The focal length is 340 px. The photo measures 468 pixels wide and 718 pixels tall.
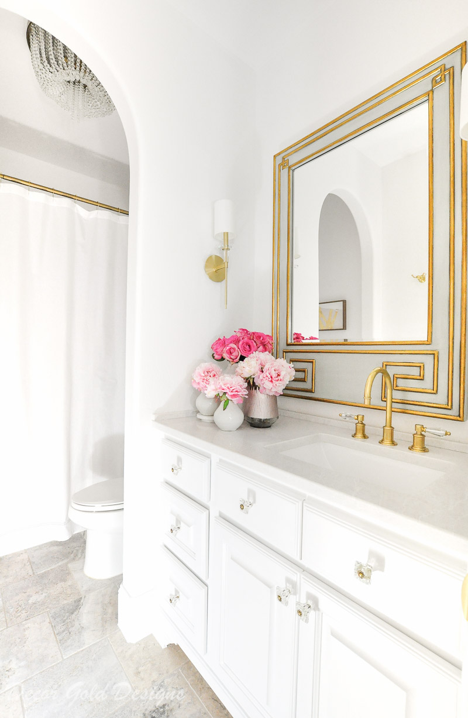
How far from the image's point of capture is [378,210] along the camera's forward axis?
3.97 feet

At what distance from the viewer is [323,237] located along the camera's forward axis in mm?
1417

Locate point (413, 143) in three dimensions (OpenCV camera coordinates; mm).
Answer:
(588, -704, 1119)

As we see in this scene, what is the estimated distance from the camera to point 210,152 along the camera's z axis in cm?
154

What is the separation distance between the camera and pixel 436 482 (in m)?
0.78

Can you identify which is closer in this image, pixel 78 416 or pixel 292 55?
pixel 292 55

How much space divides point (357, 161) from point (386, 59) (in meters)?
0.32

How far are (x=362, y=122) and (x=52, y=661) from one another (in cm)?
229

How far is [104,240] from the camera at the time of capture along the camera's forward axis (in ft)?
7.17

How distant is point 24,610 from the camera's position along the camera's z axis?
1.51 metres

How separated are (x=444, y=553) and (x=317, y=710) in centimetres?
53

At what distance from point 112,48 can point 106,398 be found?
175 cm

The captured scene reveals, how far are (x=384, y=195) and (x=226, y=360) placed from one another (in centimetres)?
90

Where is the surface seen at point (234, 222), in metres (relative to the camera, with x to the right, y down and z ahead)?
(0.00, -0.60, 1.51)

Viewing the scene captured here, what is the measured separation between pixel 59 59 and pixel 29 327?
4.22 ft

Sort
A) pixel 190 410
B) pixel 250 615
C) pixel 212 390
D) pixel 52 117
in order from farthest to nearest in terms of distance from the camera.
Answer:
pixel 52 117
pixel 190 410
pixel 212 390
pixel 250 615

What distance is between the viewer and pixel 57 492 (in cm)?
204

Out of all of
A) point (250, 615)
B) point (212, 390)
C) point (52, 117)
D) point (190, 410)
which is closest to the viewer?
point (250, 615)

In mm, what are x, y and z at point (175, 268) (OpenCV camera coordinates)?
(-244, -376, 1421)

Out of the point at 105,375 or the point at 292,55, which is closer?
the point at 292,55

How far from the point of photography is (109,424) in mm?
2250

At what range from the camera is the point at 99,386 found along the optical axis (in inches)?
87.2

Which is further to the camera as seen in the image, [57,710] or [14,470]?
[14,470]
